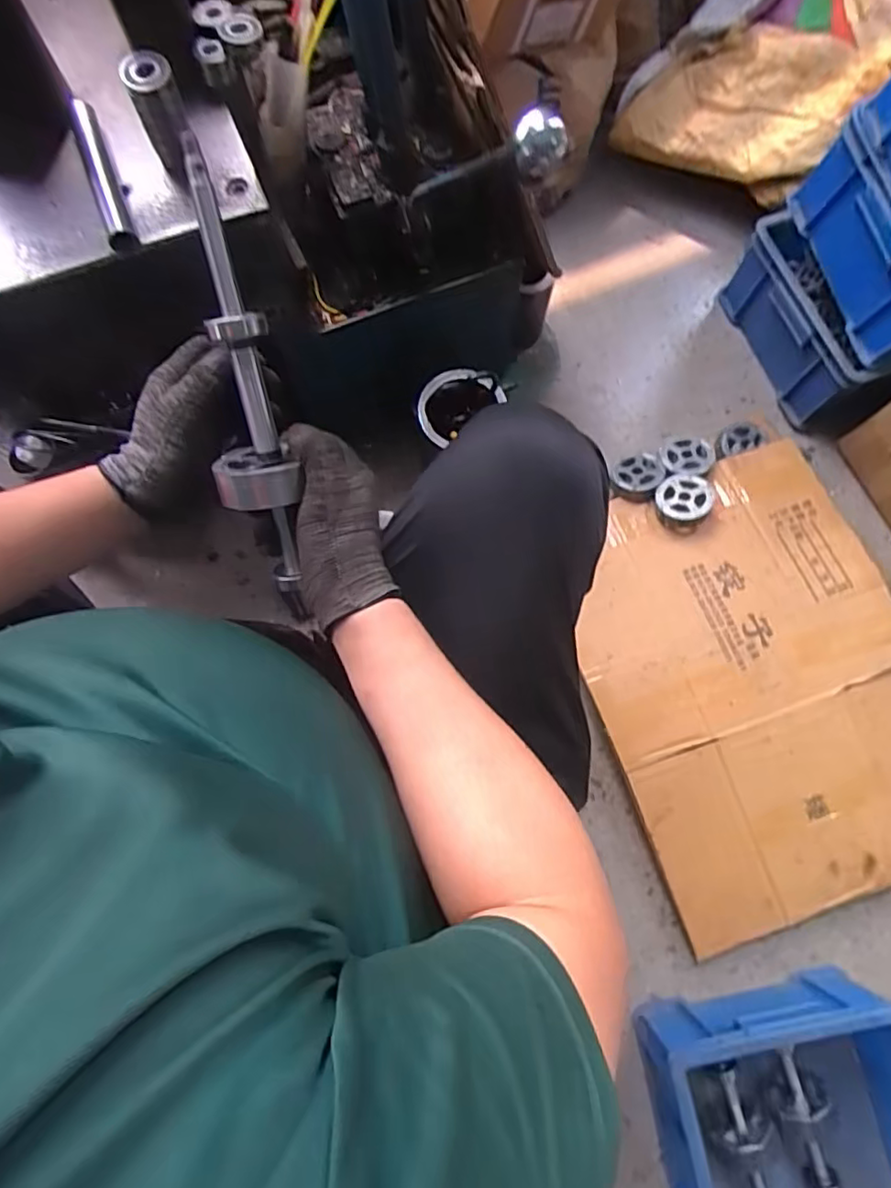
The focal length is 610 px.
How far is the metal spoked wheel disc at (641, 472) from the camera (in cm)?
91.1
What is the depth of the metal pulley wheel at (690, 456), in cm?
91.7
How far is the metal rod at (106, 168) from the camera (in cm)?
52.5
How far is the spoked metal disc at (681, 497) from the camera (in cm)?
87.9
